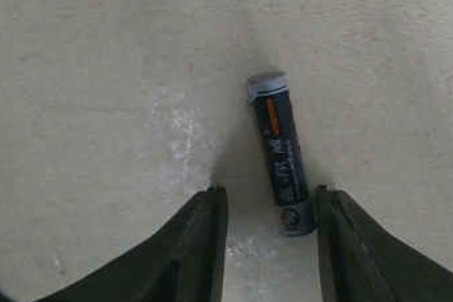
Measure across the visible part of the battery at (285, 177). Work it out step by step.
Physical size: about 4.4 cm
Edges: (265, 74), (297, 236)
Size in pixels = sqrt((297 - 265)^2 + (236 - 74)^2) = 165 px
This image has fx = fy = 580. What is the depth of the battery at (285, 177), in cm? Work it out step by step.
Distance from the camera = focal length * physical size / size in pixels = 580 * 4.4 / 165 = 15.5 cm
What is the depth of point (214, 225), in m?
0.121
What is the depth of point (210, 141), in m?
0.154
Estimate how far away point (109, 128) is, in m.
0.156
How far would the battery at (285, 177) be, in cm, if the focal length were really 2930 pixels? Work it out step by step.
Distance from the camera = focal length * physical size / size in pixels = 2930 * 4.4 / 165 = 78.1 cm
